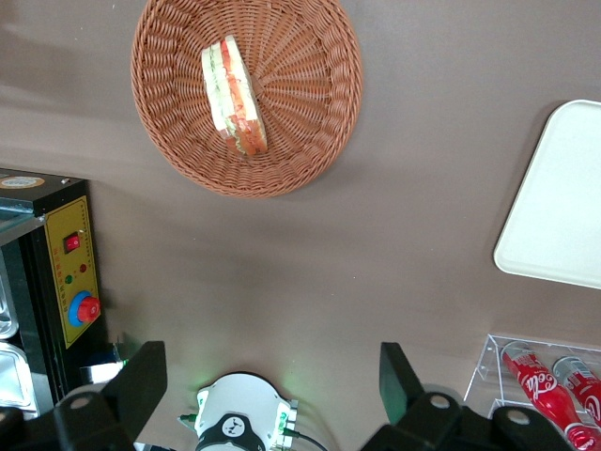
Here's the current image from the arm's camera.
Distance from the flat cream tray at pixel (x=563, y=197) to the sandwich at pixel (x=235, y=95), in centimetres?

49.1cm

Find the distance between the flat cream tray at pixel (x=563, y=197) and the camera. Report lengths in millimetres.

536mm

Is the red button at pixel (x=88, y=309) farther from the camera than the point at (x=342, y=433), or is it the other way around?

the point at (x=342, y=433)

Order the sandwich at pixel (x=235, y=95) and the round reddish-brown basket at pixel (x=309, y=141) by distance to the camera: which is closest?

the sandwich

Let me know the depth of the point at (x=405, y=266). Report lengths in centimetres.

60.1cm

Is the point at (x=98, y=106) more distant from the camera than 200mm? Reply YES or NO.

YES

